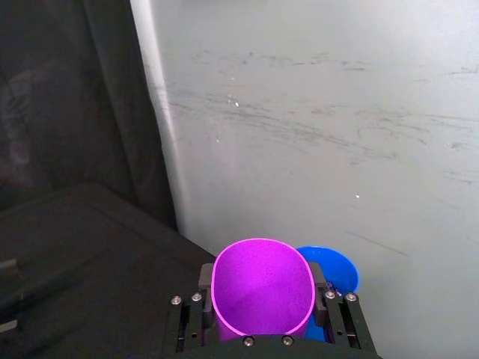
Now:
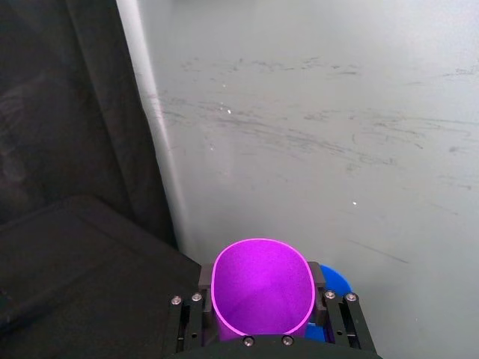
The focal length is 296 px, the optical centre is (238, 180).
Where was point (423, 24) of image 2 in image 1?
[432, 23]
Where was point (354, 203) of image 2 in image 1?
[357, 196]
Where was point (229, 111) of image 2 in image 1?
[237, 104]
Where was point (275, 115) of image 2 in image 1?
[283, 109]
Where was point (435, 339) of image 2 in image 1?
[431, 330]
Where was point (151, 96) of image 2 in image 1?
[159, 88]
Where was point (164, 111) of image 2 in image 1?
[171, 103]
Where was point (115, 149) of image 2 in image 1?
[123, 138]
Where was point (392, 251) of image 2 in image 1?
[392, 244]
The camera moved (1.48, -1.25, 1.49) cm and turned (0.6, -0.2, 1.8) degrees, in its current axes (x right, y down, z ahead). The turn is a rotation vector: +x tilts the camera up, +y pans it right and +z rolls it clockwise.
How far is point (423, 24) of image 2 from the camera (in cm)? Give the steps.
In image 1: (432, 23)
Lens distortion: small
Corrected for the turn = (432, 23) rotated by (-0.6, 0.2, -1.8) degrees = (427, 21)
Disparity in x = 427 − 423 = 4 px, too small to triangulate
Depth ≈ 37.8 cm
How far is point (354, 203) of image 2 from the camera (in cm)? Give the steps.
In image 1: (357, 196)
Lens distortion: small
Corrected for the turn = (357, 196) rotated by (-0.6, 0.2, -1.8) degrees = (359, 195)
Disparity in y = 195 − 203 = -8 px, too small to triangulate
Depth ≈ 55.7 cm
